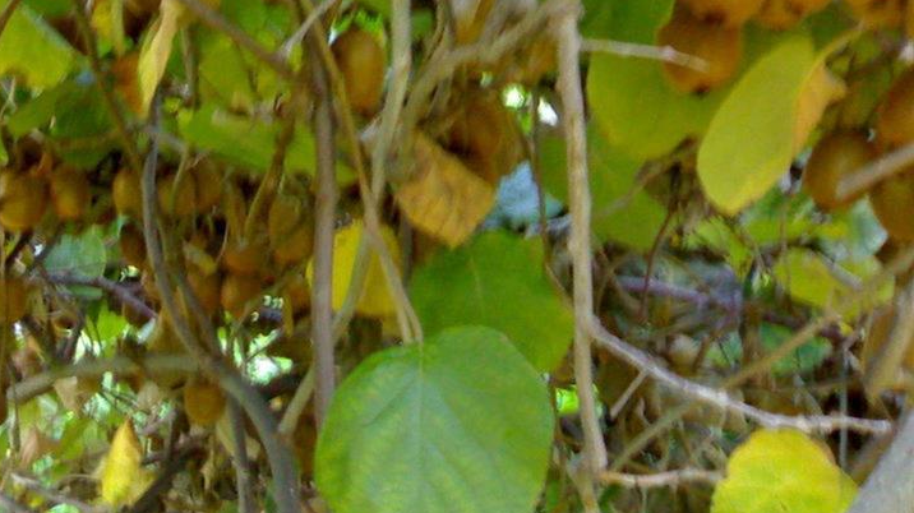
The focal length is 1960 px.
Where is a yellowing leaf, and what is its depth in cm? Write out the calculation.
Location: (442, 193)
Edges: (411, 143), (470, 234)
Size in the image = sqrt((470 - 411)**2 + (234 - 143)**2) = 108 px
Actual size ~ 6.7 cm
Depth = focal length * actual size / size in the image = 1960 * 6.7 / 108 = 121.6 cm
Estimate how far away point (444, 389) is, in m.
1.080
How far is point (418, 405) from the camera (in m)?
1.079
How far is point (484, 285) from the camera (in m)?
1.266
